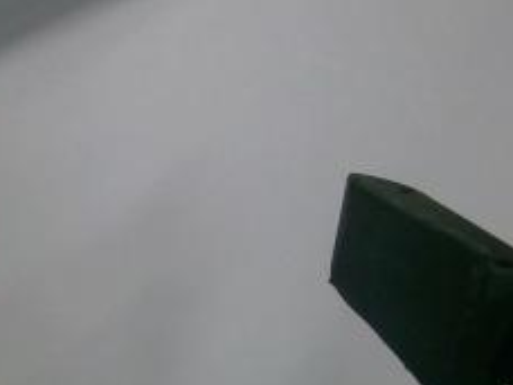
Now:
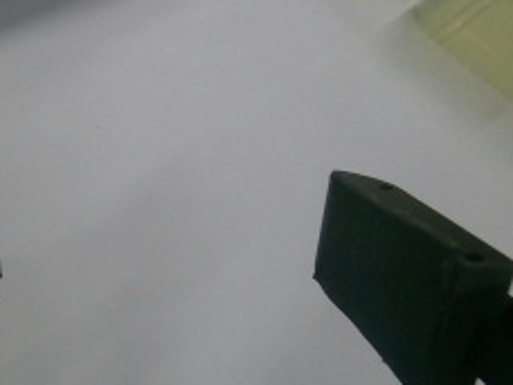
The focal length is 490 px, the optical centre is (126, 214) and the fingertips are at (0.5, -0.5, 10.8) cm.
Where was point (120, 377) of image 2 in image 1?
out of view
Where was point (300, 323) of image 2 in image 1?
[321, 327]
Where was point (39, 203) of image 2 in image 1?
[36, 215]
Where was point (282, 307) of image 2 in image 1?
[301, 311]
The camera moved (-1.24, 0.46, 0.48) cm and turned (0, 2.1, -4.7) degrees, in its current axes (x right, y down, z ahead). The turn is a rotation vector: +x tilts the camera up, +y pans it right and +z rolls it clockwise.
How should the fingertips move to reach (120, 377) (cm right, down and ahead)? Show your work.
Match in image 1: out of view, so can't triangulate
Depth ≈ 15.8 cm
Right of the camera = (x − centre x) × depth / focal length = (120 − 126) × 15.8 / 490 = -0.2 cm
Down from the camera = (y − centre y) × depth / focal length = (377 − 214) × 15.8 / 490 = 5.3 cm
Offset = (right, down, depth) − fingertips = (-0.2, 5.3, 15.8) − (0.5, -0.5, 10.8) = (-0.7, 5.8, 5.0) cm
If I closed now, would that point be between the fingertips? no
